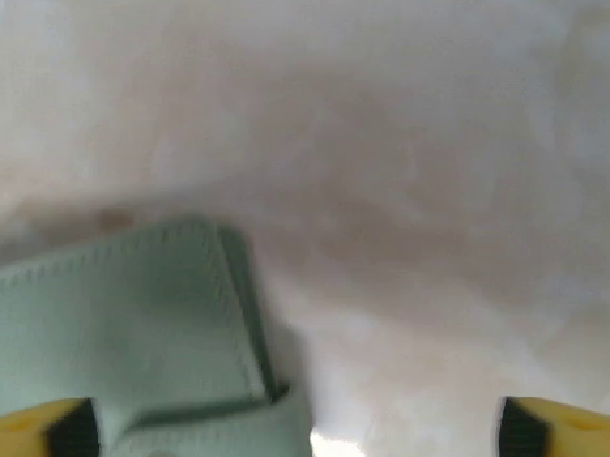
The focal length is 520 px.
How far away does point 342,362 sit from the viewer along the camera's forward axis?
13.0cm

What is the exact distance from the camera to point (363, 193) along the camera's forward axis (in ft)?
0.41

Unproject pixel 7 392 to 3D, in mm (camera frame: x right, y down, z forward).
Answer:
(-71, 39, 121)

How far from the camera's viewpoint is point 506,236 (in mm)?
125

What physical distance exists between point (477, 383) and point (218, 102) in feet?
0.31

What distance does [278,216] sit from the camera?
0.12 meters

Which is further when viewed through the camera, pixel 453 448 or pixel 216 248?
pixel 453 448

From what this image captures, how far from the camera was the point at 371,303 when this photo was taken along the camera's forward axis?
12.8 cm

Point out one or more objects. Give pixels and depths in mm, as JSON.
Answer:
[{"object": "card holder", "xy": [88, 316], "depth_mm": 118}]

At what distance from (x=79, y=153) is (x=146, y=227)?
0.03 metres

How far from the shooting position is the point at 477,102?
120 mm

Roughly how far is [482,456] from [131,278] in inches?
3.93

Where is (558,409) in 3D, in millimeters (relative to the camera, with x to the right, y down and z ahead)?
(41, 29, 83)

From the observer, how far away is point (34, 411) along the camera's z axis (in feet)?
0.27

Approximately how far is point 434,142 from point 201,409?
0.268 ft

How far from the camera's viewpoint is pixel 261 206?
12.4cm
